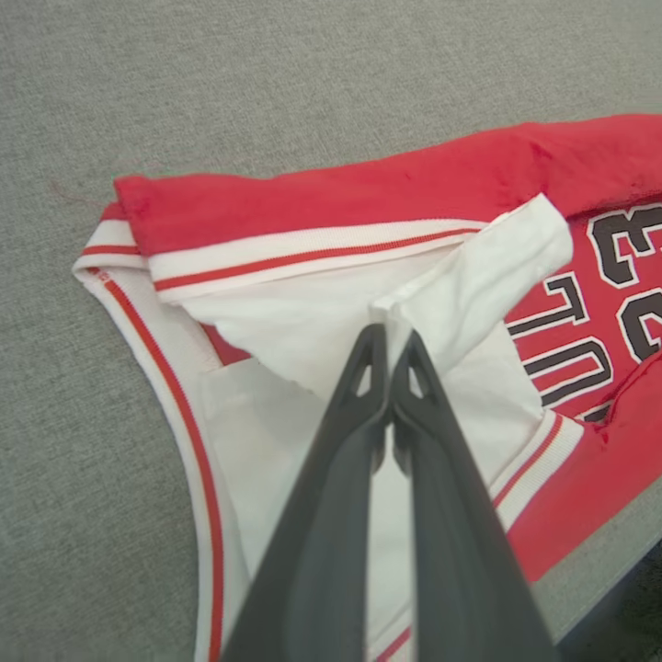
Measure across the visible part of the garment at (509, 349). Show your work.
Physical span ≈ 19.6 cm
Endpoints: (457, 140), (561, 557)
Span in pixels = √((561 - 457)² + (557 - 140)²) = 430 px
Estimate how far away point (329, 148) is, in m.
0.21
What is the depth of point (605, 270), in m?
0.23
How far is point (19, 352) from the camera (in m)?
0.15
